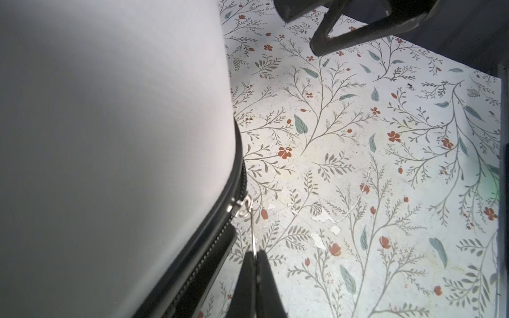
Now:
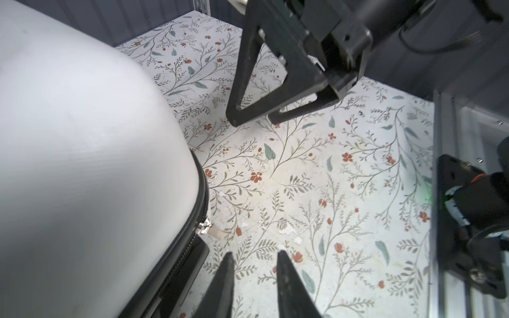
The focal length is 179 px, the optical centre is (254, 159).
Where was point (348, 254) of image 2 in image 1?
[396, 251]
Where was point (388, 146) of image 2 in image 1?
[444, 127]
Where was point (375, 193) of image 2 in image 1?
[429, 181]
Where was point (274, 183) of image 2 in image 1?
[306, 161]
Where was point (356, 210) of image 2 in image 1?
[406, 199]
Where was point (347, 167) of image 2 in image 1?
[394, 149]
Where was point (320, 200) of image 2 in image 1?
[362, 185]
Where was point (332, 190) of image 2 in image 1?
[375, 173]
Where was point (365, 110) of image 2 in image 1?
[415, 83]
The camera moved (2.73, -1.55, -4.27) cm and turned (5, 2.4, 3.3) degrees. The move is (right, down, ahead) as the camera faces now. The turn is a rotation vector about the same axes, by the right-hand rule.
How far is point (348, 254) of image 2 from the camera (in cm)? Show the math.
Match in image 1: (396, 251)
Lens distortion: small, but non-square pixels can throw off triangulation
Estimated depth ~ 23.0 cm
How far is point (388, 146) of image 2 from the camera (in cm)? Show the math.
Match in image 1: (444, 127)
Lens distortion: small
With the camera's turn undone = (444, 127) rotated by (-5, -2.4, -3.3) degrees = (425, 134)
Parallax in x = 425 - 388 = 37 px
Pixels from centre = 425 - 254 = 171 px
Depth = (focal length * move right - pixels from centre * move ahead) / parallax = (179 * 2.73 - 171 * (-4.27)) / 37 = (488.67 - (-730.17)) / 37 = 1218.84 / 37 = 32.9 cm
